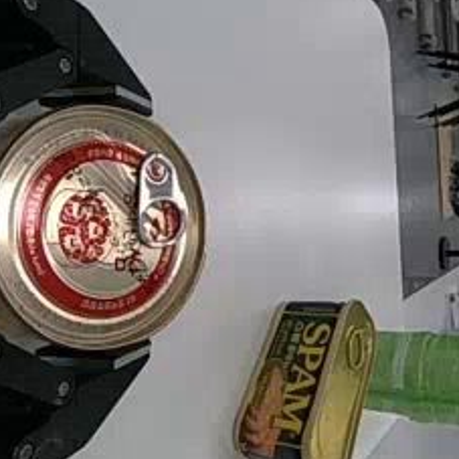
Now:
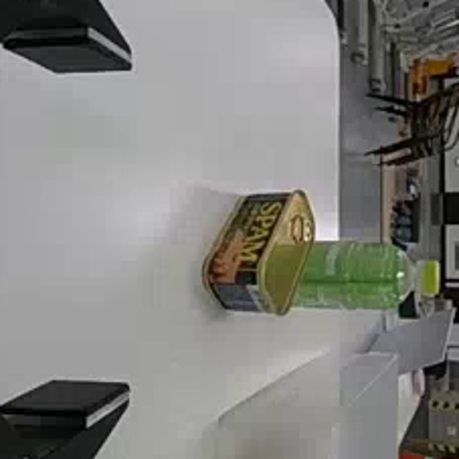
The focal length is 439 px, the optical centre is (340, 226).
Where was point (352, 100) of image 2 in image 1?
[401, 59]
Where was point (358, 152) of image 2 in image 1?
[412, 115]
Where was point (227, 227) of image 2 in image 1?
[262, 359]
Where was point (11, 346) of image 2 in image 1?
out of view
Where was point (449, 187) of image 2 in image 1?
out of view
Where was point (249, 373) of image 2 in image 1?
out of view
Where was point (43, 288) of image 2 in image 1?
out of view
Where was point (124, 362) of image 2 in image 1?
out of view
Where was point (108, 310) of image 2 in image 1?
out of view
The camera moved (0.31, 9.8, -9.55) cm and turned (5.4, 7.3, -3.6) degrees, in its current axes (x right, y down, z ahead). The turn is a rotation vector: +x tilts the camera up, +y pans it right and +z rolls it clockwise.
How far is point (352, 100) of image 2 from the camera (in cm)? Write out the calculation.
In image 1: (401, 59)
Lens distortion: small
Without the rotation = (401, 59) rotated by (-5.4, -7.3, 3.6) degrees = (352, 109)
Disparity in y = 109 - 100 = 9 px, too small to triangulate
Depth ~ 367.6 cm
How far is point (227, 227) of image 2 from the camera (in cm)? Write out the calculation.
In image 1: (262, 359)
Lens distortion: small
Without the rotation = (262, 359) rotated by (-5.4, -7.3, 3.6) degrees = (189, 404)
Disparity in y = 404 - 227 = 177 px
Pixels from centre = 404 - 226 = 178 px
Depth = (focal length * move down - pixels from centre * move ahead) / disparity = (439 * 9.8 - 178 * (-9.55)) / 177 = (4302.2 - (-1699.9)) / 177 = 6002.1 / 177 = 33.9 cm
